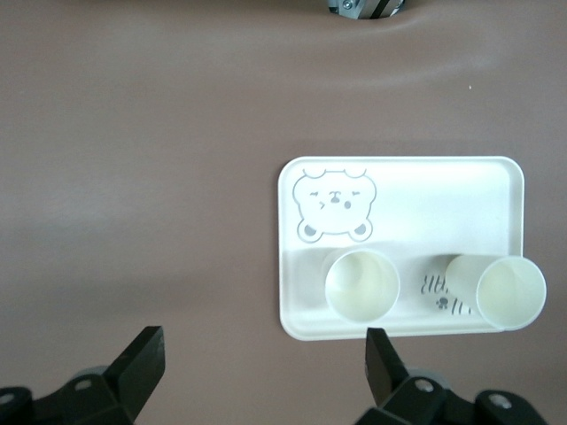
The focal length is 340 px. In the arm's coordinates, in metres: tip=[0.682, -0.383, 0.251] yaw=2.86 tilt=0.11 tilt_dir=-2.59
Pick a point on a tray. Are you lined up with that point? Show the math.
Tray: pixel (423, 210)
Spot straight below the gripper: (263, 265)
Offset right in the picture ≈ 0.201 m
Offset up in the picture ≈ 0.063 m
Picture right, in the arm's axes = (cos(yaw), sin(yaw)) = (cos(2.86), sin(2.86)) = (-0.961, 0.278)
Picture up, in the arm's axes = (-sin(yaw), cos(yaw)) = (-0.278, -0.961)
Move = offset right × picture right + offset up × picture up = 0.201 × (-0.961, 0.278) + 0.063 × (-0.278, -0.961) = (-0.211, -0.005) m
New position = tip + move = (0.682, -0.383) + (-0.211, -0.005) = (0.471, -0.388) m
Distance to move = √((-0.211)² + (-0.005)²) = 0.211 m
Lined up (within 0.02 m)? 0.211 ≥ 0.02, so no
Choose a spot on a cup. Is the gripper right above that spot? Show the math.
Cup: pixel (502, 288)
Spot straight below the gripper: (263, 265)
Offset right in the picture ≈ 0.259 m
Offset up in the picture ≈ -0.023 m
Picture right, in the arm's axes = (cos(yaw), sin(yaw)) = (cos(2.86), sin(2.86)) = (-0.961, 0.278)
Picture up, in the arm's axes = (-sin(yaw), cos(yaw)) = (-0.278, -0.961)
Move = offset right × picture right + offset up × picture up = 0.259 × (-0.961, 0.278) + (-0.023) × (-0.278, -0.961) = (-0.243, 0.094) m
New position = tip + move = (0.682, -0.383) + (-0.243, 0.094) = (0.439, -0.289) m
Distance to move = √((-0.243)² + 0.094²) = 0.261 m
Lined up (within 0.02 m)? 0.261 ≥ 0.02, so no
